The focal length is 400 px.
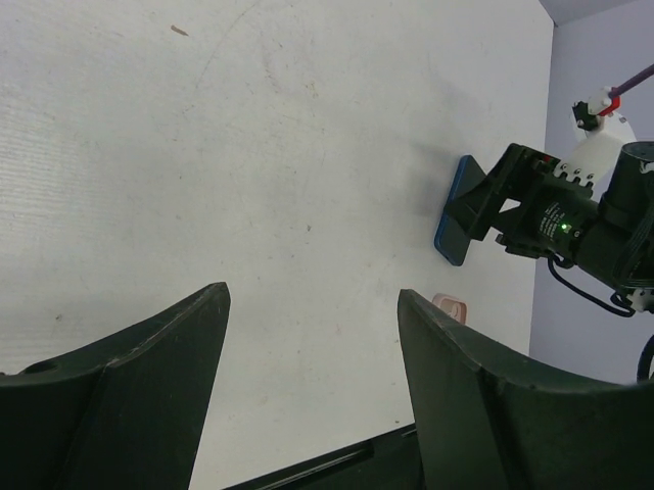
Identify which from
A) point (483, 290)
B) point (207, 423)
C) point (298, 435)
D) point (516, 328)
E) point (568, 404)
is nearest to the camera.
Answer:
point (568, 404)

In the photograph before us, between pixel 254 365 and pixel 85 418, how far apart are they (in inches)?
11.15

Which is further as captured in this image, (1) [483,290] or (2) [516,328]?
(2) [516,328]

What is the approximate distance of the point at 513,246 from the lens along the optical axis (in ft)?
1.324

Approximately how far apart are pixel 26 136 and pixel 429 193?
1.345 ft

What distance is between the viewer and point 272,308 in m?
0.347

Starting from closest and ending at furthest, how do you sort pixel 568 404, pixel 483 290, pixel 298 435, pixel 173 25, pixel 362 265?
pixel 568 404 → pixel 173 25 → pixel 298 435 → pixel 362 265 → pixel 483 290

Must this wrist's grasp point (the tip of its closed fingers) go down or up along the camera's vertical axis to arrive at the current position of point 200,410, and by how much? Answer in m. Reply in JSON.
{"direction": "down", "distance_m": 0.032}

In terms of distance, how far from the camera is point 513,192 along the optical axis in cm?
38.8

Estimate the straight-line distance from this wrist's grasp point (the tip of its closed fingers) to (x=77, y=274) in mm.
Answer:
177

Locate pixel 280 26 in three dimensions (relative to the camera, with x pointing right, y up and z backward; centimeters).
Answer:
(-3.8, 19.1, -34.1)

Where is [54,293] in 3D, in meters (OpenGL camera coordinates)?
(-0.162, -0.026, -0.238)

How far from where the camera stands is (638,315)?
0.681 m

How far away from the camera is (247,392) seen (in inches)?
13.12

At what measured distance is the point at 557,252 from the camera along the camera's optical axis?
1.195ft

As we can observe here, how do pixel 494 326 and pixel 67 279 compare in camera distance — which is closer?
pixel 67 279

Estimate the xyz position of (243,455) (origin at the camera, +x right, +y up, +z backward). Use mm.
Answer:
(-68, -172, -333)

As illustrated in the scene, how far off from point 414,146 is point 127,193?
1.085 feet

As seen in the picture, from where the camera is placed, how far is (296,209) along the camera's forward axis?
0.361m

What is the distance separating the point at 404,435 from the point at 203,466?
27.0 centimetres

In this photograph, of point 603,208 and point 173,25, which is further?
point 603,208

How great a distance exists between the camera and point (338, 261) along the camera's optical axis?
399mm

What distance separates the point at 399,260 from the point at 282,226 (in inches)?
6.75

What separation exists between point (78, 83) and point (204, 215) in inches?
4.48

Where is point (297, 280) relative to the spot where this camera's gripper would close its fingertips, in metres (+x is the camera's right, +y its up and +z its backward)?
(-0.019, -0.011, -0.216)

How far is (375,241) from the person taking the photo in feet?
1.431

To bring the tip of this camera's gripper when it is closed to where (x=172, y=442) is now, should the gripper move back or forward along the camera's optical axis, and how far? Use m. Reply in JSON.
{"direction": "back", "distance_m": 0.049}
